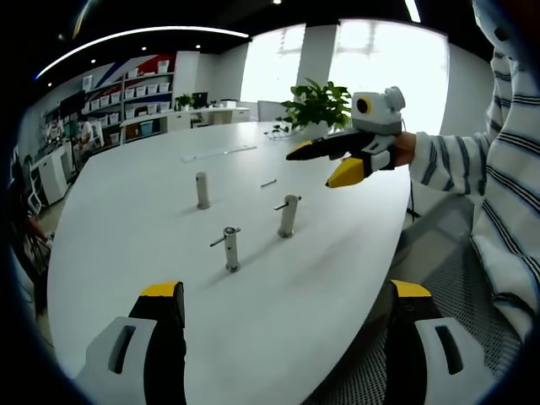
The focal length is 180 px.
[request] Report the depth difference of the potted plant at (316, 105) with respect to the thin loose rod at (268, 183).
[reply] Approx. 0.399 m.
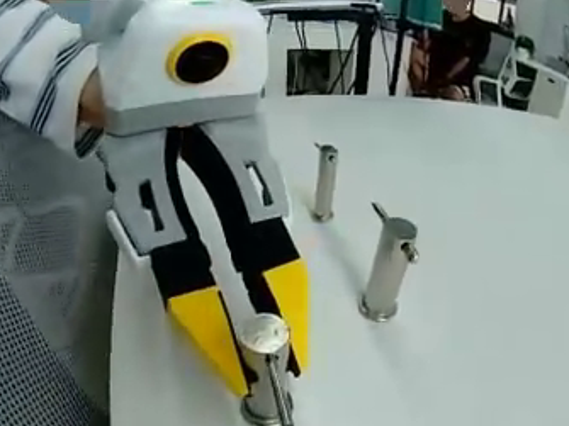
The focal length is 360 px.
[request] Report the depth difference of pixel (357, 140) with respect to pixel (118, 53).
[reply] Approx. 0.326 m.
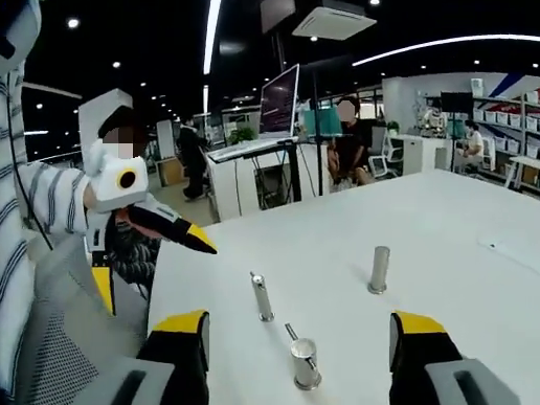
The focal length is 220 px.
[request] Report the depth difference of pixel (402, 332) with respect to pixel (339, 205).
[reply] Approx. -0.492 m.
